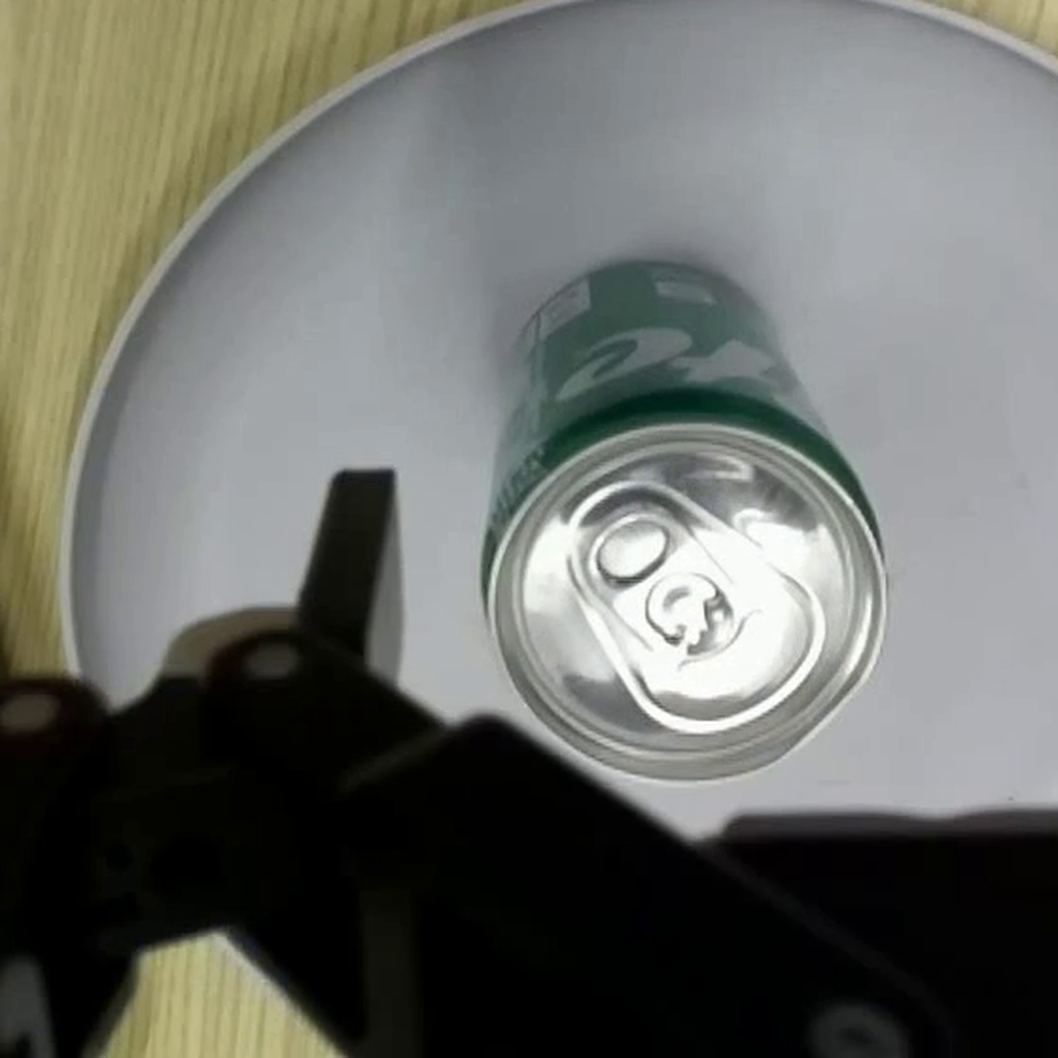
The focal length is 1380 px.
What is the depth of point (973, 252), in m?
0.280
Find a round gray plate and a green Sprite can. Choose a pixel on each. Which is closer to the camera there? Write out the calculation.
Round gray plate: at (797, 133), depth ≈ 27.2 cm
Green Sprite can: at (680, 534), depth ≈ 18.6 cm
Comparison: 18.6 < 27.2
Answer: green Sprite can
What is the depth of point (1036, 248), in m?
0.279
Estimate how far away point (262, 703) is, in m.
0.107
